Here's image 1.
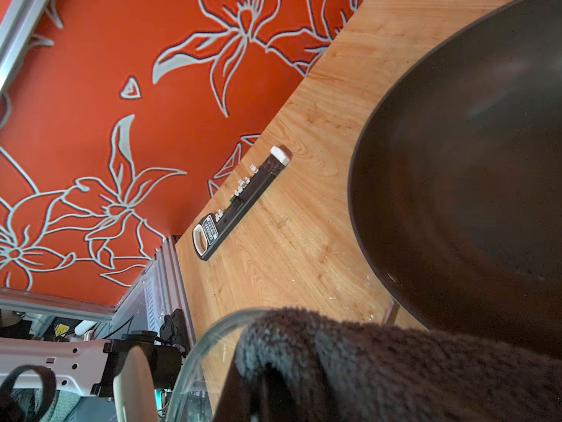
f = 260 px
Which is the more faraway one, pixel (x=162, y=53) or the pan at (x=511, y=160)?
pixel (x=162, y=53)
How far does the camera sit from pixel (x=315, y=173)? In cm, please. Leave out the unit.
45.0
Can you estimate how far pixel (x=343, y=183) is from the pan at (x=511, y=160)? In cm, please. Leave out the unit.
18.6
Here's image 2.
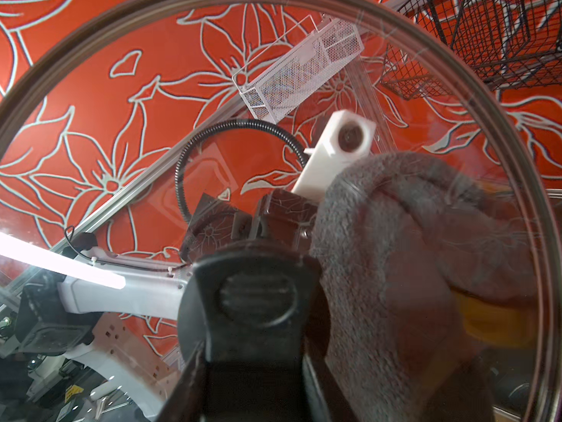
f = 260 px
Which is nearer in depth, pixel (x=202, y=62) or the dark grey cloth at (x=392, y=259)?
dark grey cloth at (x=392, y=259)
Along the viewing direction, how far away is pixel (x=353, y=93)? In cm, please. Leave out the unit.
77.6
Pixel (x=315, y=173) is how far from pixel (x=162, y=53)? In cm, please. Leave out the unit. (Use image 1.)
36.1
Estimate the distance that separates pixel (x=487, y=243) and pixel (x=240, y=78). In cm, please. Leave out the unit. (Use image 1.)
50.9
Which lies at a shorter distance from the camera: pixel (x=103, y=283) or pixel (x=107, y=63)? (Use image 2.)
pixel (x=103, y=283)
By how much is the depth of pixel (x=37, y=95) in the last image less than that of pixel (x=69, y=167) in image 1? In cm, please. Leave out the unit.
37.3
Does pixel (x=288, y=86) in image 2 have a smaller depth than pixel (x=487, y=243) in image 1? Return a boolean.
false
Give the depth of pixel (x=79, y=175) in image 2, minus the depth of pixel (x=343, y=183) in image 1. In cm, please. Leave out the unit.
15.3
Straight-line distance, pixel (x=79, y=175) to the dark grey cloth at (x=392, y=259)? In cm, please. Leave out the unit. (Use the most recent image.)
69.4
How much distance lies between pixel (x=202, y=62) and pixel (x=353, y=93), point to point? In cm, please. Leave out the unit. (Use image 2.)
44.0
